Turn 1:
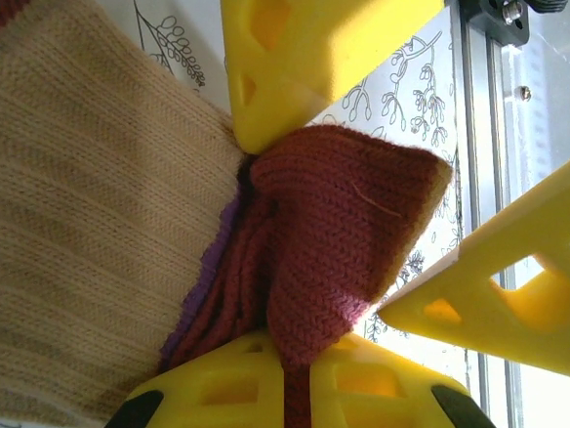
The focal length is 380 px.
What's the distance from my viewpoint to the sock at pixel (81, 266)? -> 7.3 cm
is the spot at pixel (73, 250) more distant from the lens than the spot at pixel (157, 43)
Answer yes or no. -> no
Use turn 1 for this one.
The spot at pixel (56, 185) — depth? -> 7.1 cm
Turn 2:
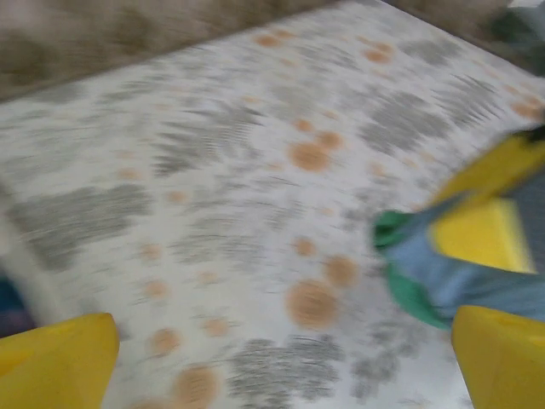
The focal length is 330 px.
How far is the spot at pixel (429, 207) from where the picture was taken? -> 17.6 cm
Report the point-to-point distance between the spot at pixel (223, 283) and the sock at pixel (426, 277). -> 16.3 cm
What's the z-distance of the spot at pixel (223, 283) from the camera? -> 27.5 cm
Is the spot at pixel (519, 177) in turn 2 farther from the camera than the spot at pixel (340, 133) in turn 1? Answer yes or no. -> yes
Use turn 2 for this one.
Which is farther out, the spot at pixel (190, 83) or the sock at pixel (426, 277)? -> the spot at pixel (190, 83)
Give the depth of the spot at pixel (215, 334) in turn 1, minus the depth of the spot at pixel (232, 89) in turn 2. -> -35.7 cm
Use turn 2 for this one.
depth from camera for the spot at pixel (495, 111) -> 48.4 cm
